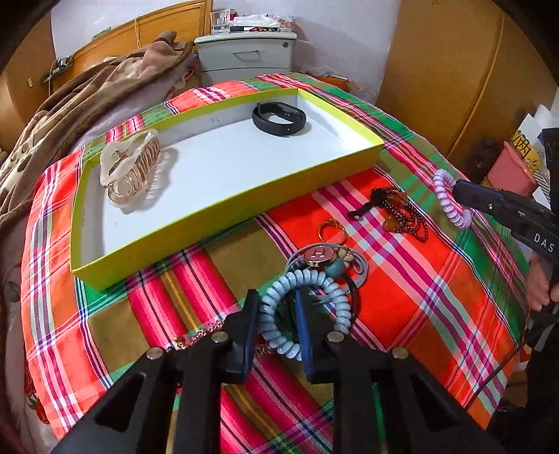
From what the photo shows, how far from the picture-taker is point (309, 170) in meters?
0.146

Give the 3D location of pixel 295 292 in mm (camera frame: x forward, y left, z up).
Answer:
(125, -11, -31)

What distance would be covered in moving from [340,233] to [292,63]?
867 mm

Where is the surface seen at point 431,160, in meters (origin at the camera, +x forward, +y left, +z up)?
(0.229, -0.218, 0.112)

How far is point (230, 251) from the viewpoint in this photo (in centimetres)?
14.2

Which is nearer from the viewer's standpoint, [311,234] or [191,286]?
[191,286]

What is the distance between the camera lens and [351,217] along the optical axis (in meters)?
0.165

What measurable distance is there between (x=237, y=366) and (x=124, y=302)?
0.102m

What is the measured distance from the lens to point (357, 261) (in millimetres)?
139

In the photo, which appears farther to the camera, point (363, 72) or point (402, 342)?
point (363, 72)

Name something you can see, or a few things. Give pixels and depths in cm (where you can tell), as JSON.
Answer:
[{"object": "yellow box", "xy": [227, 217], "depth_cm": 13.8}, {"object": "plaid bed cover", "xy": [419, 297], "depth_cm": 12.8}, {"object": "watch", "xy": [316, 256], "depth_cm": 13.5}, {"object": "blue coil hair tie", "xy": [344, 312]}]

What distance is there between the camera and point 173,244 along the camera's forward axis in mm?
128

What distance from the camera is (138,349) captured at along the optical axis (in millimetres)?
103

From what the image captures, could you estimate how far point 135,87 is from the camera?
1.242ft

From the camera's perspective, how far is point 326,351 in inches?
2.82

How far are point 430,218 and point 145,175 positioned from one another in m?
0.275

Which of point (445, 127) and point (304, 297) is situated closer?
point (304, 297)

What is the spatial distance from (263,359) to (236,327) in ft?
0.133
